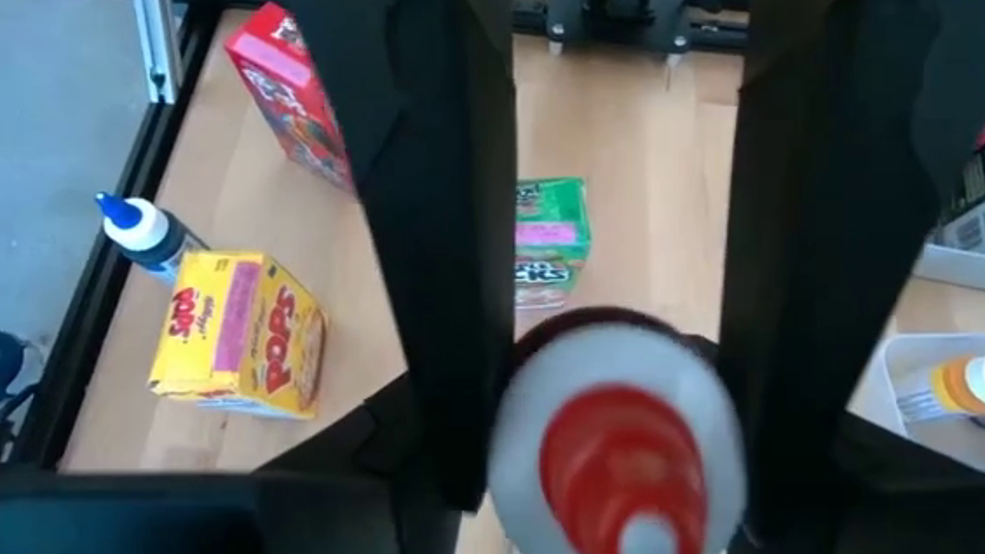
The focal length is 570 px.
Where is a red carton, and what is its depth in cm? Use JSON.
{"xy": [293, 72], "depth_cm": 32.8}
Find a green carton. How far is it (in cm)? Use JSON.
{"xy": [550, 236], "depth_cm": 29.7}
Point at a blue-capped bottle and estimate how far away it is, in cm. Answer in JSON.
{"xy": [142, 229], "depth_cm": 31.6}
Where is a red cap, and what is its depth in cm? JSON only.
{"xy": [630, 459], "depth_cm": 5.4}
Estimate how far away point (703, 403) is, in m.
0.061
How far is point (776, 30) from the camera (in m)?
0.063
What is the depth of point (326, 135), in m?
0.367
